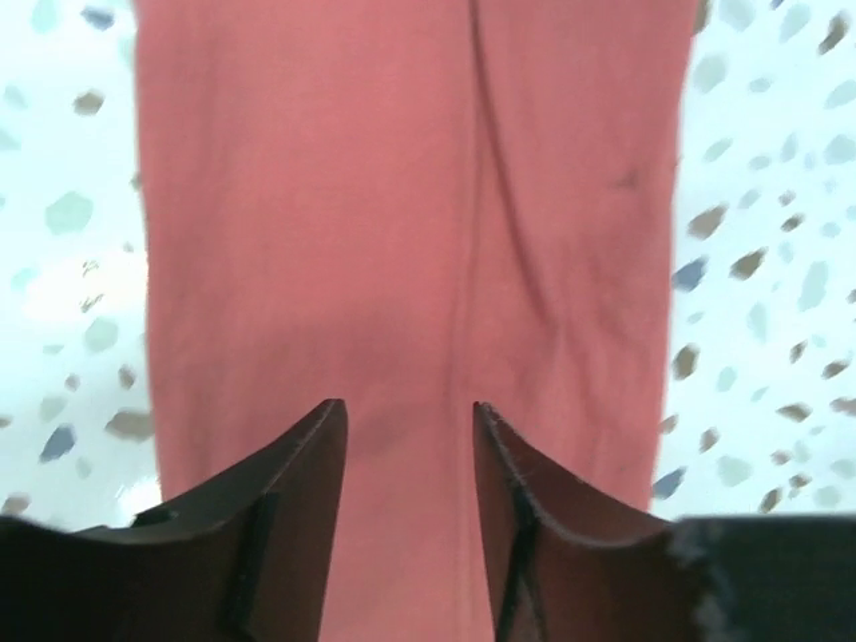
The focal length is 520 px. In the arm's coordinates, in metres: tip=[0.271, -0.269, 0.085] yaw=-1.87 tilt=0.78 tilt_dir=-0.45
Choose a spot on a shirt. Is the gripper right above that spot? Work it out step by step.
Shirt: pixel (401, 201)
Spot straight below the gripper: (389, 368)
Offset right in the picture ≈ 0.005 m
Offset up in the picture ≈ 0.072 m
Picture right, in the arm's axes = (cos(yaw), sin(yaw)) = (cos(-1.87), sin(-1.87)) = (-0.295, -0.956)
Picture up, in the arm's axes = (-sin(yaw), cos(yaw)) = (0.956, -0.295)
Move = offset right × picture right + offset up × picture up = 0.005 × (-0.295, -0.956) + 0.072 × (0.956, -0.295) = (0.067, -0.026) m
Goal = tip + move = (0.271, -0.269) + (0.067, -0.026) = (0.338, -0.295) m
Length of the move = √(0.067² + (-0.026)²) = 0.072 m
Lined up (within 0.02 m)? 0.072 ≥ 0.02, so no
